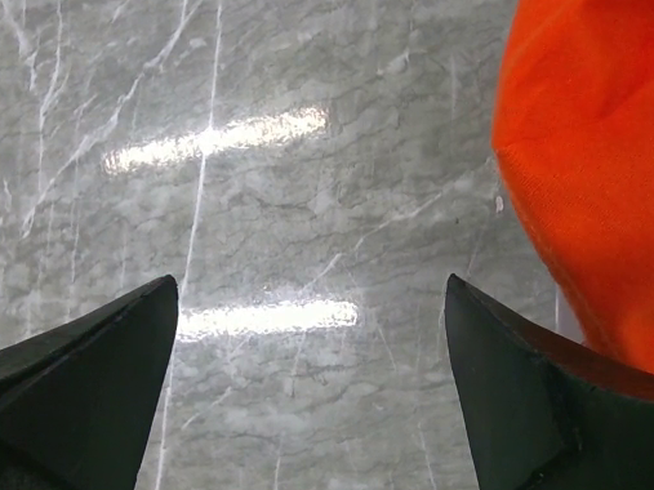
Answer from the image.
Operator: Taking depth into account, what's the distance between the spot at x=650, y=174 and the spot at x=279, y=313?
Robot: My estimate is 20.3 cm.
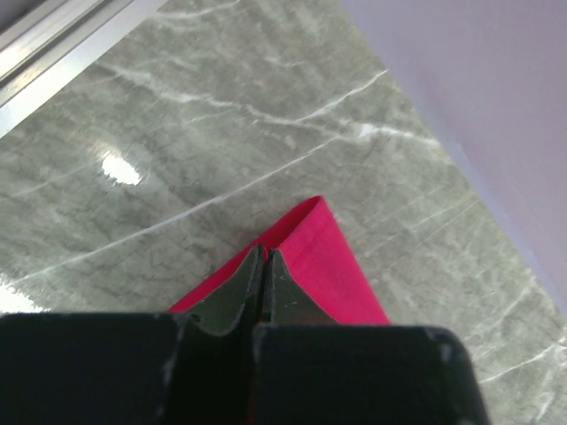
Operator: Taking depth into account, what's the distance between the spot at x=330, y=280 and the spot at x=454, y=74?
Robot: My estimate is 16.0 cm.
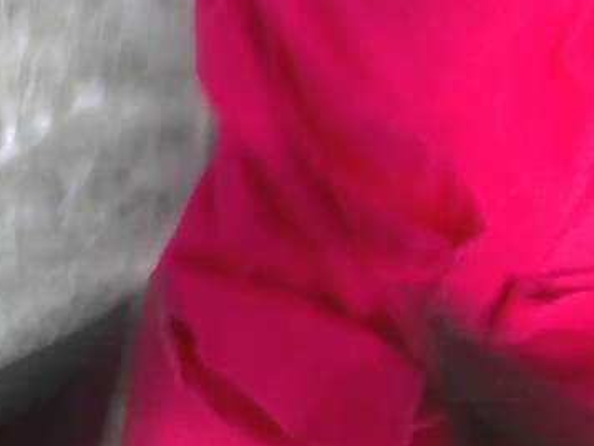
Operator: Taking depth into account, what's the distance between the spot at x=443, y=158 and the spot at x=344, y=216?
Robot: My estimate is 4.0 cm.
